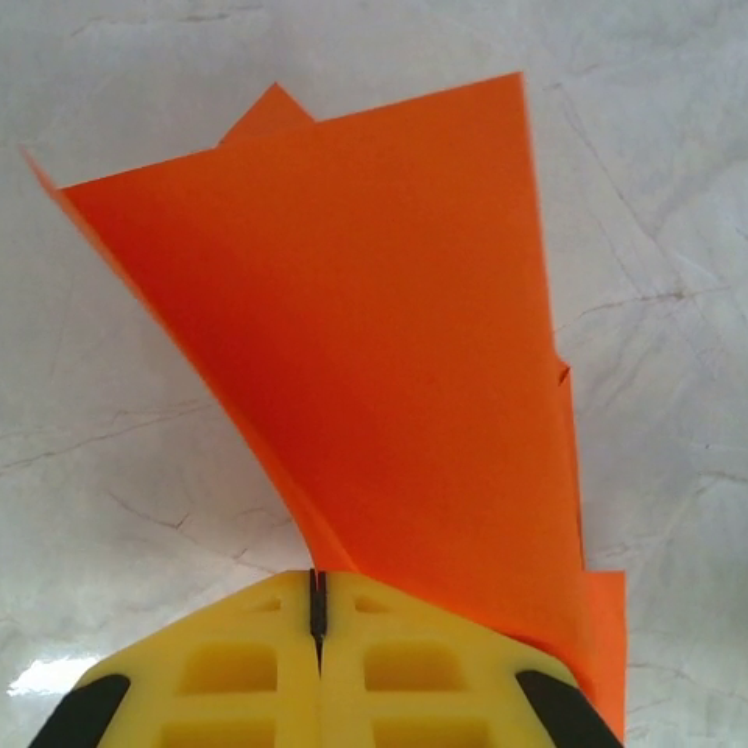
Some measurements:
Q1. How far sideways, vertically and forward or back is the orange paper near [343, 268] from the tool tip? (in cm) Reply in plain English.
A1. Approximately 0.5 cm to the right, 3.5 cm up and 6.1 cm forward.

